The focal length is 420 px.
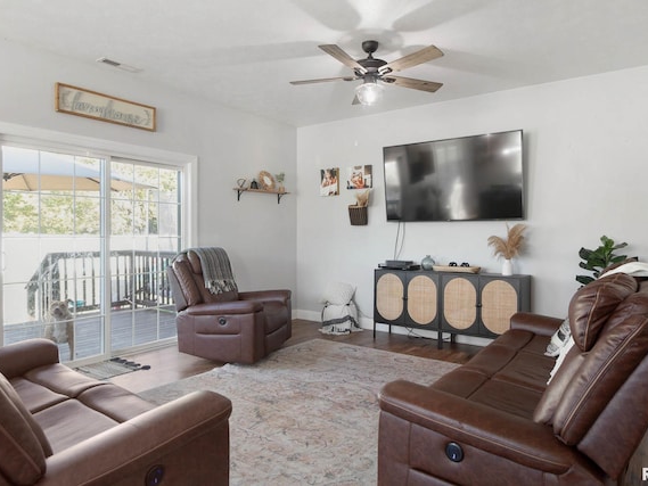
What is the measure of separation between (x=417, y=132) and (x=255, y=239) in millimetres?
2329

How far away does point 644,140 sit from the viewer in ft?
11.8

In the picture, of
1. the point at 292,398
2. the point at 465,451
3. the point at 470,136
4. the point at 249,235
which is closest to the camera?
the point at 465,451

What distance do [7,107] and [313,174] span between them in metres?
3.34

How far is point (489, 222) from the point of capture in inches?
173

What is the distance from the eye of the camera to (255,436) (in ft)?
7.90

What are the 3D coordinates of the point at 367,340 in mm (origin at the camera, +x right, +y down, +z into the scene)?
(476, 1074, 4616)

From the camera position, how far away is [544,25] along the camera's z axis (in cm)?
288

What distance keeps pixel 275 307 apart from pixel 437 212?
2040 millimetres

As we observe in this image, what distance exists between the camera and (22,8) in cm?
276

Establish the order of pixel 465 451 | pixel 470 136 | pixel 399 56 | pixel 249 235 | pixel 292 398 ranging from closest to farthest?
1. pixel 465 451
2. pixel 292 398
3. pixel 399 56
4. pixel 470 136
5. pixel 249 235

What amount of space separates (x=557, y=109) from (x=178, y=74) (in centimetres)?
359

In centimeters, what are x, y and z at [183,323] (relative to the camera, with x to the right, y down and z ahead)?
(-126, 73, 382)

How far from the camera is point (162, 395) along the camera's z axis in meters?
3.02

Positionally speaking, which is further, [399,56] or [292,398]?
[399,56]

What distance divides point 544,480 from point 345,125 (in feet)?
15.5

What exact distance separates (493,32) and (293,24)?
4.68 feet

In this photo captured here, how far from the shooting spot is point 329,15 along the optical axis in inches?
110

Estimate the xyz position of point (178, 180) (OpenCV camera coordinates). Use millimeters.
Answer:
(-1564, -672, 4569)

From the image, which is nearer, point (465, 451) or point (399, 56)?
point (465, 451)

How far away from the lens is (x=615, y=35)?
302cm

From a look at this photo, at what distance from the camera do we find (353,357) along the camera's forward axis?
12.9ft
